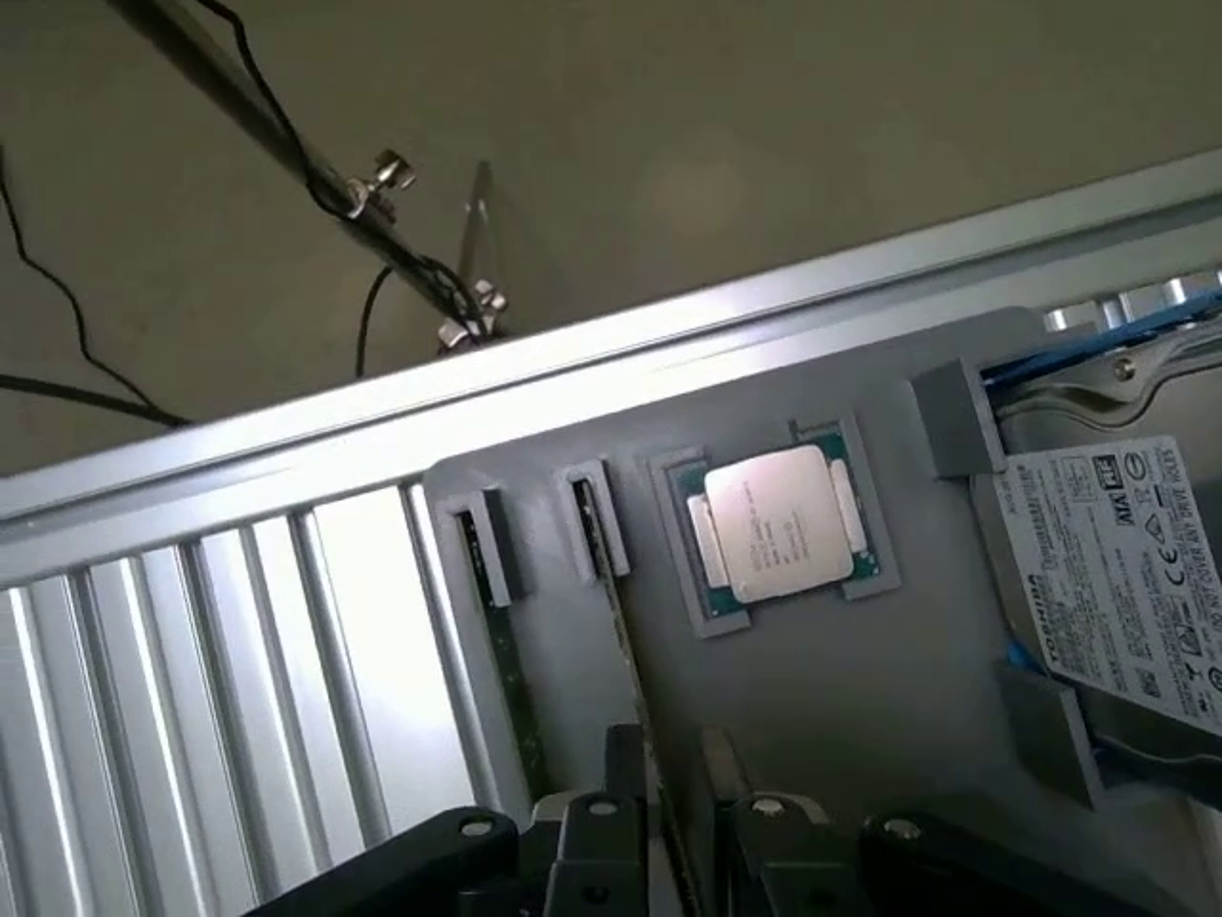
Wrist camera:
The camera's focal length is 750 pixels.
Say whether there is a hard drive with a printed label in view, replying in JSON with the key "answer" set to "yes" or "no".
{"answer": "yes"}
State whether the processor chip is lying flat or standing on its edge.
Lying flat
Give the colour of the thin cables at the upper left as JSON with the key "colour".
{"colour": "black"}
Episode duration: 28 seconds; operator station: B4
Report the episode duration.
28 seconds
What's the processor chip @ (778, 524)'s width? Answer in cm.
Approximately 3.7 cm.
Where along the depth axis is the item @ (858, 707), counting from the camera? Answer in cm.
Approximately 23.5 cm.
